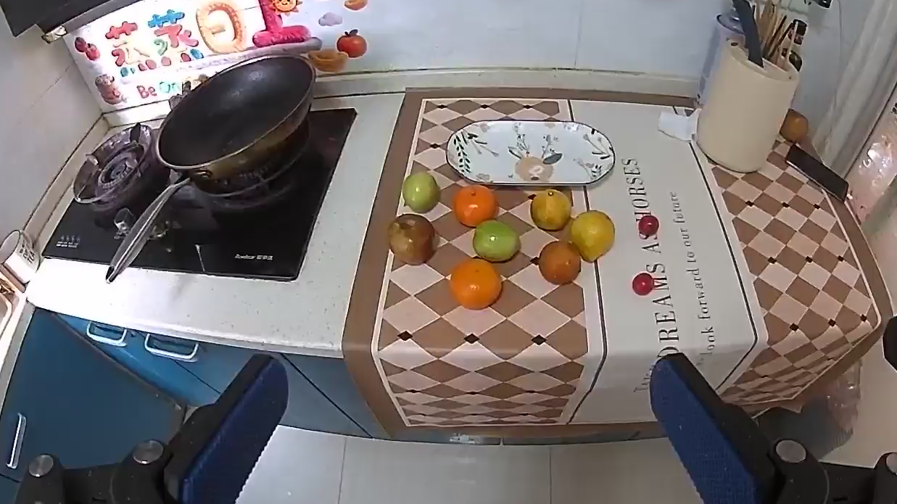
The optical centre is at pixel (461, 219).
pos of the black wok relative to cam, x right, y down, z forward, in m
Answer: -0.450, -0.186, 0.738
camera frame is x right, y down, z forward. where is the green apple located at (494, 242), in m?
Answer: 0.034, 0.021, 0.582
